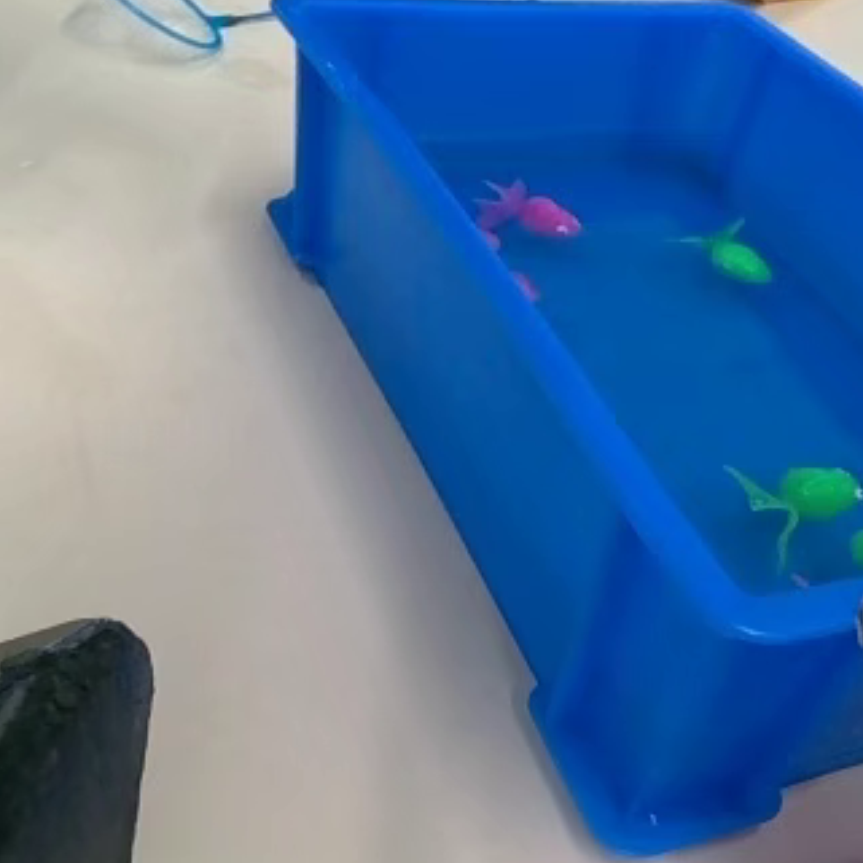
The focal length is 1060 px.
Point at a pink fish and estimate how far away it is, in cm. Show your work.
Position in the image: (536, 216)
Edges: (477, 202), (570, 213)
Span in pixels = sqrt((570 - 477)^2 + (213 - 202)^2) = 94 px
True span ≈ 3.5 cm
Depth = focal length * true span / span in pixels = 1060 * 3.5 / 94 = 39.5 cm
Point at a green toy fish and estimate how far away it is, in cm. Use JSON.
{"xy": [727, 251], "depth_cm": 39.9}
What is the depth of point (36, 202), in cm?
39.3
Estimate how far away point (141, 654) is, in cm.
9.6
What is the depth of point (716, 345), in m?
0.359
